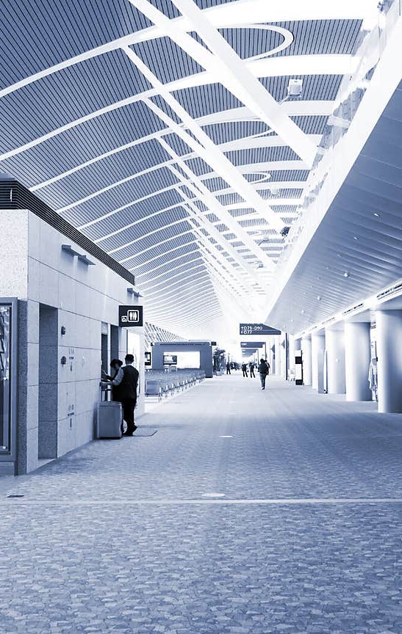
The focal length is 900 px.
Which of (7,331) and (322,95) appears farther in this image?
(322,95)

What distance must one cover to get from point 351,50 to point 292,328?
34.5m

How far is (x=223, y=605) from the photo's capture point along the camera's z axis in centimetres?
535

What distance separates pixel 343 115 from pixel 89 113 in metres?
19.8

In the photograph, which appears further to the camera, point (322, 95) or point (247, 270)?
point (247, 270)

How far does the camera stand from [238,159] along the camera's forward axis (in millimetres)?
42997

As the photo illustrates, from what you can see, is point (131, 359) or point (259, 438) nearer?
point (259, 438)

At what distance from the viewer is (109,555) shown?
6.84 m

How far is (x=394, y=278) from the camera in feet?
78.8

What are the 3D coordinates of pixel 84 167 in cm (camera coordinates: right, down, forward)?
(-525, -677, 4057)

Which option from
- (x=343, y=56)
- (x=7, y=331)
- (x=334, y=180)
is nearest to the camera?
(x=7, y=331)

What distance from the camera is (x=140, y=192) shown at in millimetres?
50213

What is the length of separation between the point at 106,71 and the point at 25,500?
2250cm

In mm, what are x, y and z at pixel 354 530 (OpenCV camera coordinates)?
(1311, 1827, 7663)

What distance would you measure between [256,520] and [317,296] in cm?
2726

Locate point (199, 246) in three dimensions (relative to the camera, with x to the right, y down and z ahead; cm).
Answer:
(-11, -588, 7429)

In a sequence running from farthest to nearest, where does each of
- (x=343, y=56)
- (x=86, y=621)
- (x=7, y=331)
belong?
(x=343, y=56), (x=7, y=331), (x=86, y=621)

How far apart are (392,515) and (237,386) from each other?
45683 mm

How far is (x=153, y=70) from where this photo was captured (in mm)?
29968

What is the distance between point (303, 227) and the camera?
79.7 feet

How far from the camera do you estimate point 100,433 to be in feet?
59.2

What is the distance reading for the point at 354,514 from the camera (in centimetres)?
851

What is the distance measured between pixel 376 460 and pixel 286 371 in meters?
57.8
